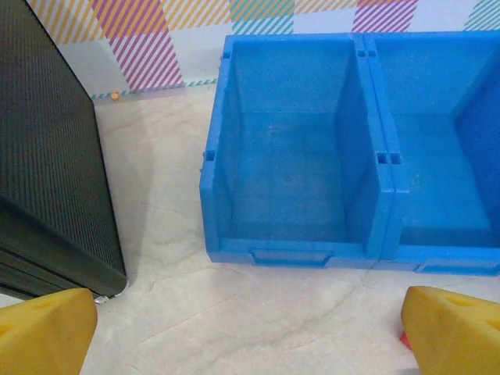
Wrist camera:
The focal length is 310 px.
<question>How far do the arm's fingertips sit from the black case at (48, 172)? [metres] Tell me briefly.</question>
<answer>Approximately 0.20 m.</answer>
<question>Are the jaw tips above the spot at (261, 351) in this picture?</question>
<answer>Yes.</answer>
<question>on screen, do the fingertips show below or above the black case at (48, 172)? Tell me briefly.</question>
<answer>In the photo, the fingertips are below the black case at (48, 172).</answer>
